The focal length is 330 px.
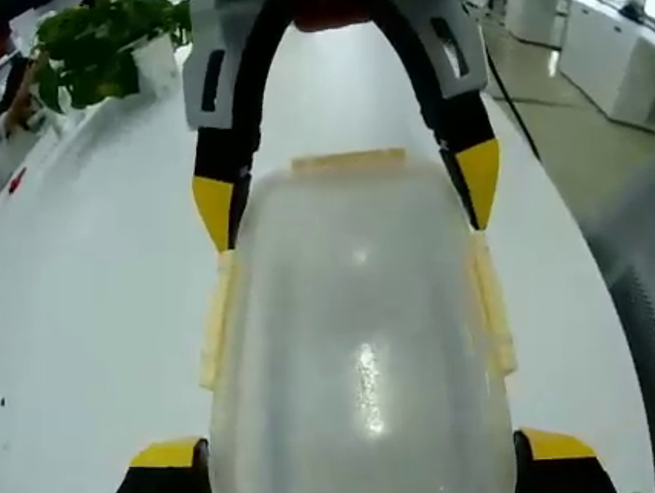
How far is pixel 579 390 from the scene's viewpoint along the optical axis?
13.8cm

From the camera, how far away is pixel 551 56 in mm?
2278

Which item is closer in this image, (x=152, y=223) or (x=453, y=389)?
(x=453, y=389)

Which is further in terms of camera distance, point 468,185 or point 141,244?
point 141,244

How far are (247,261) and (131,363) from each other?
13.5 cm

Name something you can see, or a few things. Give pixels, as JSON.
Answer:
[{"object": "clear plastic food container", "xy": [361, 364]}, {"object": "white table", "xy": [77, 318]}, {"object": "potted green plant", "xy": [108, 39]}]

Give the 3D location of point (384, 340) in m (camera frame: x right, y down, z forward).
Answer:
(0.026, 0.044, 0.147)

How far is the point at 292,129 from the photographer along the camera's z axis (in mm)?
332

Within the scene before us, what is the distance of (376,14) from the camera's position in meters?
0.112

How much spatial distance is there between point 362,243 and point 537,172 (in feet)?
0.643

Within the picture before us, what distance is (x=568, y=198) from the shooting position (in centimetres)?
121.0

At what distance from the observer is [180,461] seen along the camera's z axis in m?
0.078

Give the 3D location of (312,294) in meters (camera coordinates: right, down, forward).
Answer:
(-0.008, 0.024, 0.166)

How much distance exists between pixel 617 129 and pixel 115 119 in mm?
2704

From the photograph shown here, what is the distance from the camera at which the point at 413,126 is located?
306 mm

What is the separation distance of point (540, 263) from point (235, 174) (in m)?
0.203

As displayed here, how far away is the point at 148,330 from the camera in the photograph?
0.699 ft

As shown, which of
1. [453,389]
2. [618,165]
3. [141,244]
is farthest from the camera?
[618,165]
